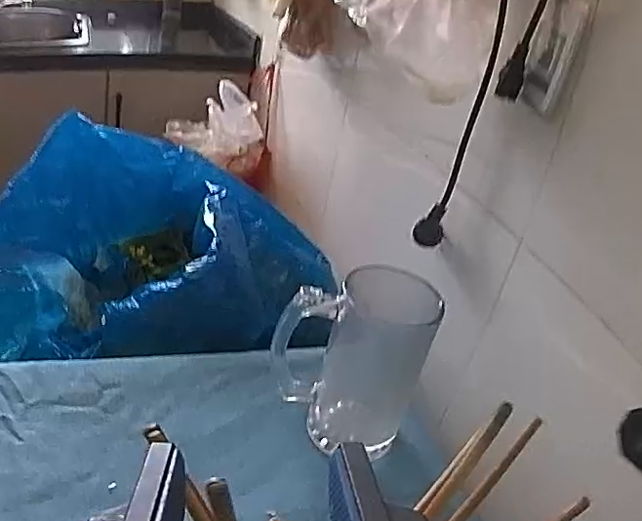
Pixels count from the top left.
Prompt: Of the two, the spot at (271, 33) and the spot at (179, 161), which is closest to the camera?
Response: The spot at (179, 161)

Prompt: Checking: how far is the spot at (64, 70) from my camera right now?
Response: 1209 mm

Prompt: closer one? the spot at (62, 191) / the spot at (159, 249)
Response: The spot at (62, 191)

Prompt: Need the closer of the spot at (559, 457) and the spot at (289, 162) to the camera.
Response: The spot at (559, 457)

